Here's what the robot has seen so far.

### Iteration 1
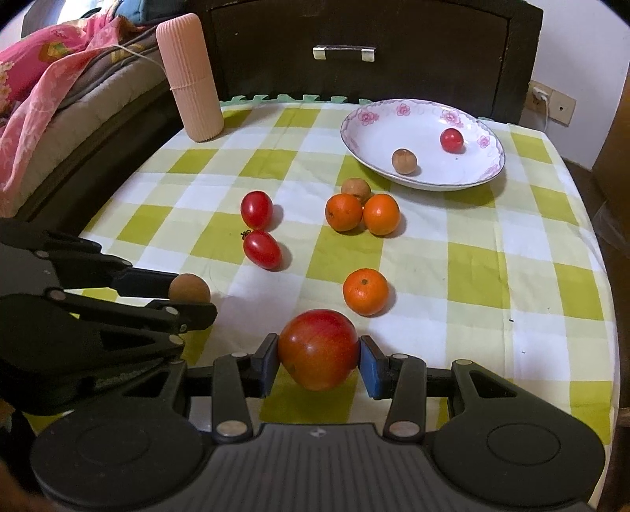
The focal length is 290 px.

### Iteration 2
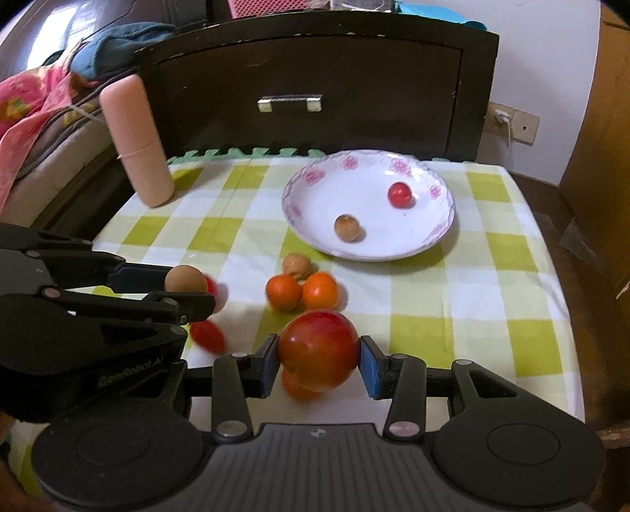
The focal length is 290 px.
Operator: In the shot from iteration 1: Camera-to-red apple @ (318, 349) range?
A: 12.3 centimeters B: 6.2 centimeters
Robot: A: 12.3 centimeters
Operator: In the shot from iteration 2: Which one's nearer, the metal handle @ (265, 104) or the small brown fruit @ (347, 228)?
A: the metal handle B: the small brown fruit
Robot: B: the small brown fruit
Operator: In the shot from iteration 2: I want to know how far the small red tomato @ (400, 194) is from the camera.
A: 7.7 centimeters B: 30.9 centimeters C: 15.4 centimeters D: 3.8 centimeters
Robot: B: 30.9 centimeters
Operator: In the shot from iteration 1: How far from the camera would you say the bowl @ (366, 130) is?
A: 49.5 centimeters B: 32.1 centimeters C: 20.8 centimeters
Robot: B: 32.1 centimeters
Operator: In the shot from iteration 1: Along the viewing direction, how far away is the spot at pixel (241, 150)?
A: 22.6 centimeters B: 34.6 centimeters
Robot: B: 34.6 centimeters
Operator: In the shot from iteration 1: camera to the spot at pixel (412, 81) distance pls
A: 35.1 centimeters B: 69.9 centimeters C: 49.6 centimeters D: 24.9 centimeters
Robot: A: 35.1 centimeters
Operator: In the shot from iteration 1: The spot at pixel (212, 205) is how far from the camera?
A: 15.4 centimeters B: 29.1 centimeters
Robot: B: 29.1 centimeters
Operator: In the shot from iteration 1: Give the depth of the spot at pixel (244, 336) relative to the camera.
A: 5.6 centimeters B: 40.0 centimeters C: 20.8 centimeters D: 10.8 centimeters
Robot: C: 20.8 centimeters
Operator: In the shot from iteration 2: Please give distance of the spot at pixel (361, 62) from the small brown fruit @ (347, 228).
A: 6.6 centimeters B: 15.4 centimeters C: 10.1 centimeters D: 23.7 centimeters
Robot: D: 23.7 centimeters
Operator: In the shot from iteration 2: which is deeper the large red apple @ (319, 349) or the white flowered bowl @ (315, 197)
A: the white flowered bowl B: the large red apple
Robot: A: the white flowered bowl
